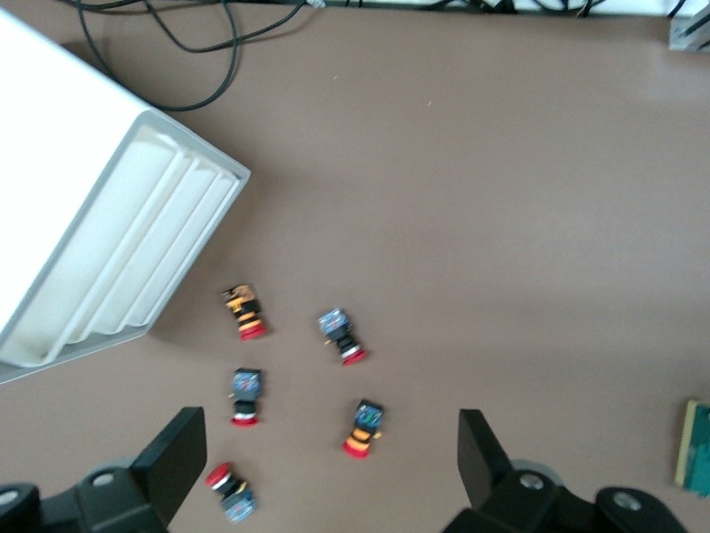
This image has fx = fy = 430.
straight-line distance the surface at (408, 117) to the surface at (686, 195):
40.5 cm.
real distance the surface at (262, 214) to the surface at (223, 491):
40.7 cm.
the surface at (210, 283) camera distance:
63.1 cm.
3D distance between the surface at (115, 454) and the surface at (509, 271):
64.8 cm.
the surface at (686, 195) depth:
59.9 cm.
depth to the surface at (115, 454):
64.7 cm.
